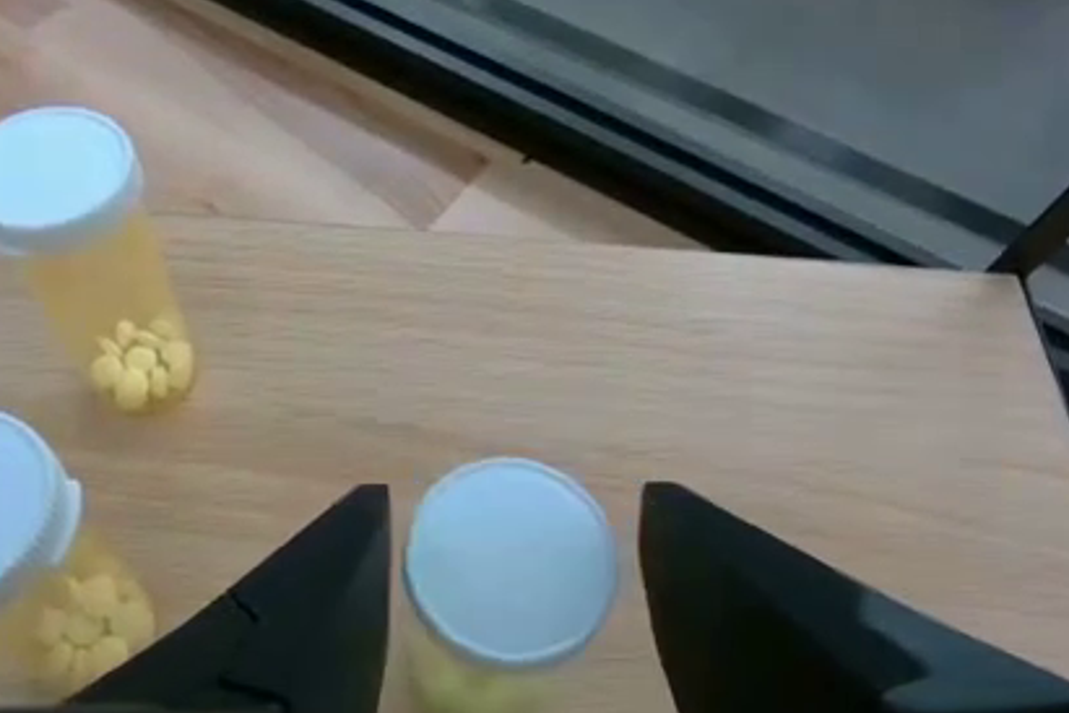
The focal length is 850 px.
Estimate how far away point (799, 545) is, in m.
0.169
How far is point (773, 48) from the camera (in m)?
1.703
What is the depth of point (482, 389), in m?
0.183
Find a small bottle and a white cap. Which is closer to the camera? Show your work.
Small bottle: at (48, 170), depth ~ 12.8 cm
White cap: at (508, 563), depth ~ 10.3 cm
Compare the depths: 10.3 < 12.8
Answer: white cap
